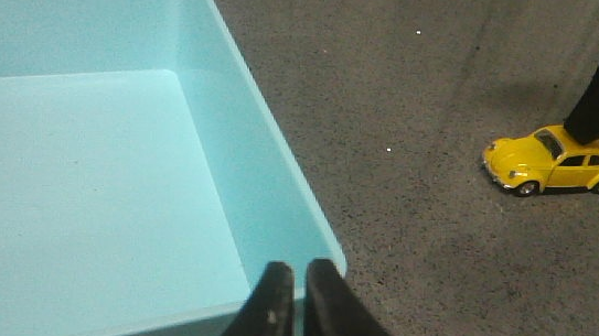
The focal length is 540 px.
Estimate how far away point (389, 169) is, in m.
0.421
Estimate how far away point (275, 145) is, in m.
0.255
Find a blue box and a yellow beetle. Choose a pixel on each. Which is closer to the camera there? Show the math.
Blue box: pixel (127, 187), depth ≈ 35.6 cm
Yellow beetle: pixel (536, 162), depth ≈ 40.8 cm
Comparison: 35.6 < 40.8
Closer: blue box
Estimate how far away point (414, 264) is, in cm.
35.0
